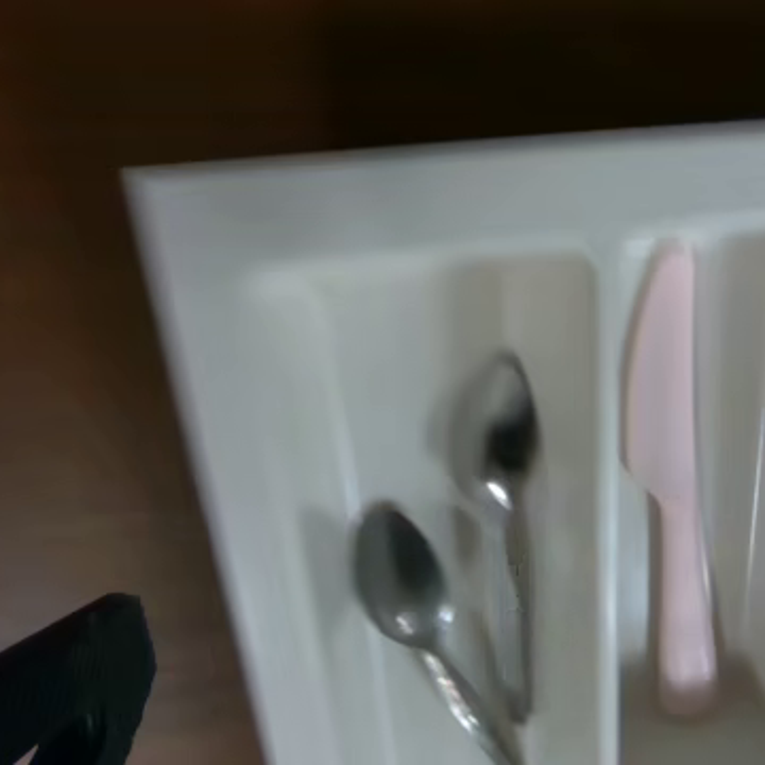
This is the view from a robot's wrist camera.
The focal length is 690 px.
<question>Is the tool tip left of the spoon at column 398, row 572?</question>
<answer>No</answer>
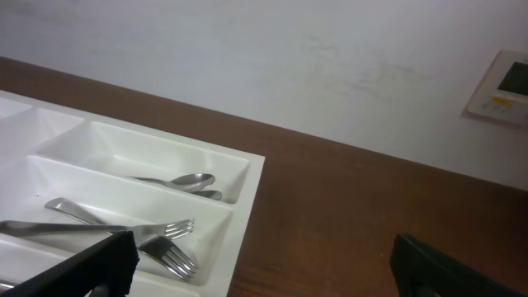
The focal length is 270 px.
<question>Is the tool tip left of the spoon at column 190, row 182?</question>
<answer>No</answer>
